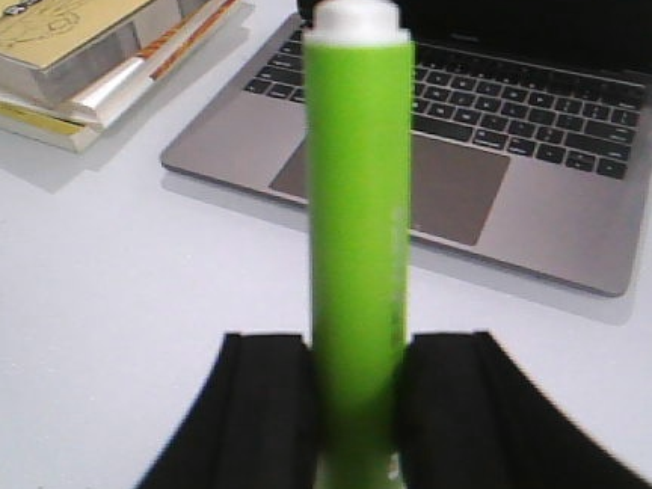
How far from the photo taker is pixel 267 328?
406 mm

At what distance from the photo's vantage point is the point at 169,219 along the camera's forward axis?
0.469 m

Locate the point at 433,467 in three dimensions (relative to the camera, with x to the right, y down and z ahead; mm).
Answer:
(12, 25, 87)

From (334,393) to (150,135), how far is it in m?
0.449

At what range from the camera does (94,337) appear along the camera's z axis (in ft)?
1.348

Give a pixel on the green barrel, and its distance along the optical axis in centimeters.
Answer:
(358, 224), 10.1 centimeters

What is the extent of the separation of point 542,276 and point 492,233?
1.50 inches

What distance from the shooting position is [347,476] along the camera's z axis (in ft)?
0.379

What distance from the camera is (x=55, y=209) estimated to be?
0.482 m

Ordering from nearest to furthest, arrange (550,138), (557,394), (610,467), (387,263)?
(610,467) < (387,263) < (557,394) < (550,138)

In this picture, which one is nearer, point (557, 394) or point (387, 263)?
point (387, 263)

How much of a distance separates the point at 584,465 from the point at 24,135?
20.46 inches

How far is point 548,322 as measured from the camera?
40.0 cm

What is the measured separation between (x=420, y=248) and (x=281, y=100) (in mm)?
165

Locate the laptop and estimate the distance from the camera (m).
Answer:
[501, 71], 0.541 m

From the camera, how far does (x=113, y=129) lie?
53.6cm

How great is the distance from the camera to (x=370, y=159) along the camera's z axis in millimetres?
98

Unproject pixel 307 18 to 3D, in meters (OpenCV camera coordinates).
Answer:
(-0.016, -0.187, 0.605)

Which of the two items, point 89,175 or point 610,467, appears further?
point 89,175
